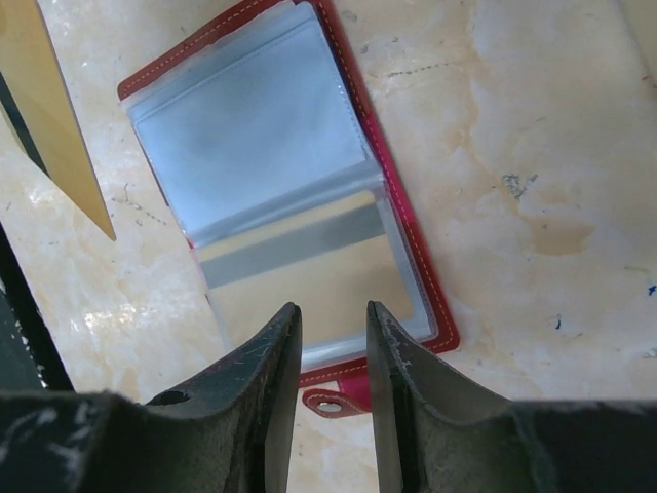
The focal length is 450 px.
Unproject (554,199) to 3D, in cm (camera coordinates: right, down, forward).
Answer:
(8.3, -1.7, 15.8)

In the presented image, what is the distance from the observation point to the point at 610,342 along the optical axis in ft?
0.544

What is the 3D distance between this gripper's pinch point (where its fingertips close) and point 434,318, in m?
0.049

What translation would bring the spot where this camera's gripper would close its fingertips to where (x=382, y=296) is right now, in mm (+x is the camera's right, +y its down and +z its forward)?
(20, -2, 28)

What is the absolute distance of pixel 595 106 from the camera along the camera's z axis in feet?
0.480

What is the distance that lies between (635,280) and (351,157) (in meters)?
0.114

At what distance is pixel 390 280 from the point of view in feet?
0.575

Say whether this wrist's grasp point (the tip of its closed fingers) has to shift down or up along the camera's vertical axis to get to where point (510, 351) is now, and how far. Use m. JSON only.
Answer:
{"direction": "down", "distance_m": 0.022}

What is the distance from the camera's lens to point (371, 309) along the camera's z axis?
0.133 metres

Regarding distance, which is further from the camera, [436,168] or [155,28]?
[155,28]

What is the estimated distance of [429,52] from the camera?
0.158m

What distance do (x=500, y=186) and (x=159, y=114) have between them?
14.1 cm

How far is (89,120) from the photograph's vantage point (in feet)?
0.703

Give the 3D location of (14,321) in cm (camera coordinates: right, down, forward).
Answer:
(-18.7, 4.5, 27.0)

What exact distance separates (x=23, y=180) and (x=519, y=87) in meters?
0.245

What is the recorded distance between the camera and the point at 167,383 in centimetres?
24.7

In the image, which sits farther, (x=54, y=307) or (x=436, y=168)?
(x=54, y=307)

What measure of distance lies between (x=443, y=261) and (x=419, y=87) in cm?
6.8

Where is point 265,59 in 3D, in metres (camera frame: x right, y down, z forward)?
(-0.023, -0.070, 0.167)

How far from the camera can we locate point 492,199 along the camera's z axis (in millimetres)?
165

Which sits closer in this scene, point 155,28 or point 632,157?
point 632,157

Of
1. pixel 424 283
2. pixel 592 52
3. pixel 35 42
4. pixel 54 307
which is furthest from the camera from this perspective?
pixel 54 307

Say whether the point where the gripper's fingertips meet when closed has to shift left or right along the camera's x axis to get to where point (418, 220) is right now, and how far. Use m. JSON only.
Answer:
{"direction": "right", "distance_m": 0.034}

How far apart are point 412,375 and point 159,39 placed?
0.585 feet

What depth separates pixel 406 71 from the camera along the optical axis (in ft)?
0.534

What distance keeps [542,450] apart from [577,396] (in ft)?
0.576

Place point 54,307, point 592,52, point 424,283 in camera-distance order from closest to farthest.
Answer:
point 592,52 → point 424,283 → point 54,307
